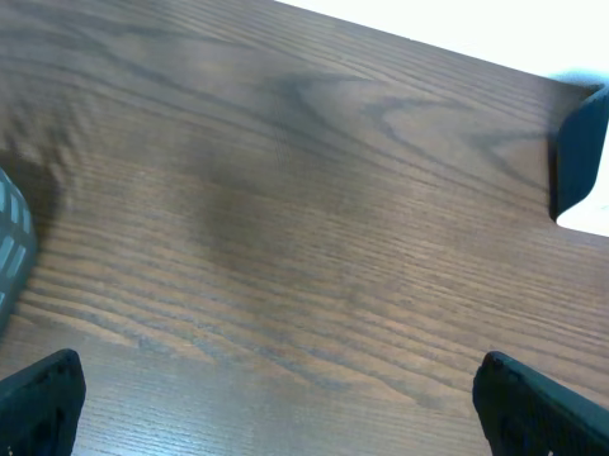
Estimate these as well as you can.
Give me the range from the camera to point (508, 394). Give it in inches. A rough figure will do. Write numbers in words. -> three inches
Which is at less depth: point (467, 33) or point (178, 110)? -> point (178, 110)
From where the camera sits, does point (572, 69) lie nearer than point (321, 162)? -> no
